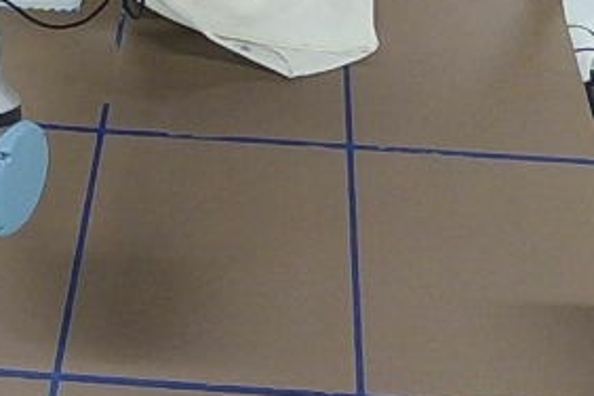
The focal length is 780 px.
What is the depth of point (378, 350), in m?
1.043
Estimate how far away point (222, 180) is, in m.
1.198
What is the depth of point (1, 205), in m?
0.723
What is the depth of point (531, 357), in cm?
103.8
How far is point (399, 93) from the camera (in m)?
1.303
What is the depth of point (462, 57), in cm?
135.1
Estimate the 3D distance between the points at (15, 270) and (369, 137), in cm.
58.7
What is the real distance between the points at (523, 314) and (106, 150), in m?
0.658
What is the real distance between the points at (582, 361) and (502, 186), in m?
0.282
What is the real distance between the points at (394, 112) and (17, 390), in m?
0.722
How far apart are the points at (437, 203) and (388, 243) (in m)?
0.111
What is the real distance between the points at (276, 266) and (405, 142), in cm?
31.4
